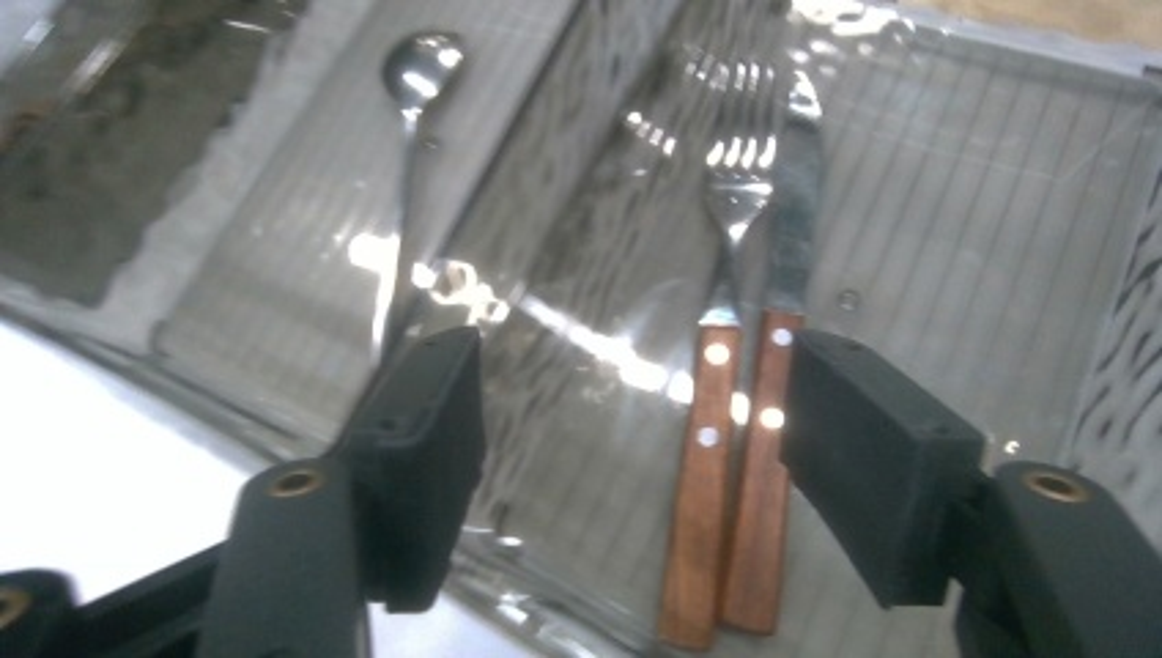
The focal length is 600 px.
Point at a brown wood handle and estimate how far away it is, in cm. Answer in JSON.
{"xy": [689, 620], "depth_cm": 17.3}
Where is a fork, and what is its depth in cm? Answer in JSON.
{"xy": [741, 157], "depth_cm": 23.2}
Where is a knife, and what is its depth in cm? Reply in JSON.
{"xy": [752, 585], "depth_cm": 17.2}
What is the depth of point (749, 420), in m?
0.192
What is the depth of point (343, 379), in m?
0.229
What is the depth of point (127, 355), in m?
0.251
